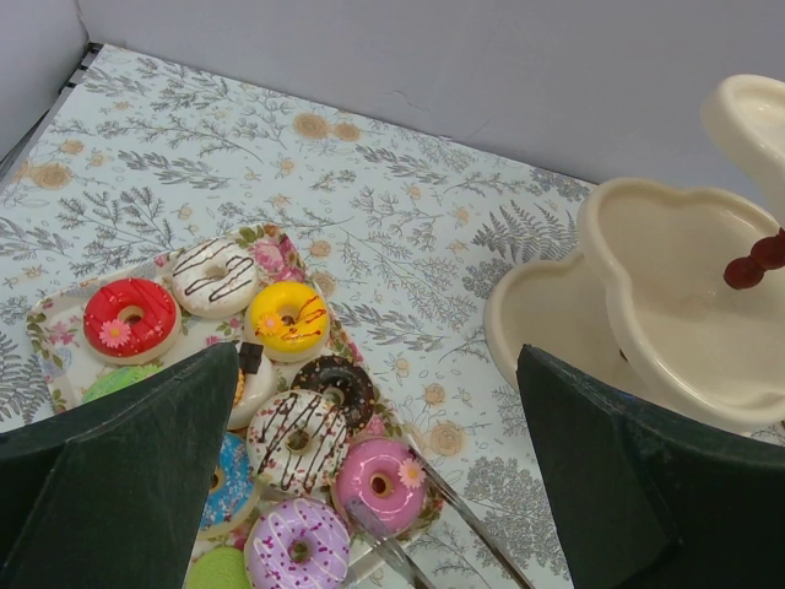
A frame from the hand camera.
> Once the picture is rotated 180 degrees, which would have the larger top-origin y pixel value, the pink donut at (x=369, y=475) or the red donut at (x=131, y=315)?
The red donut.
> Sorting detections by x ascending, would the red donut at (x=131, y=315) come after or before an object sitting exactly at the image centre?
Before.
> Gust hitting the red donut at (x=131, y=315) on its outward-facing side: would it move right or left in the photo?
Right.
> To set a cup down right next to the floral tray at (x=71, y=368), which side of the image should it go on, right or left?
Left.
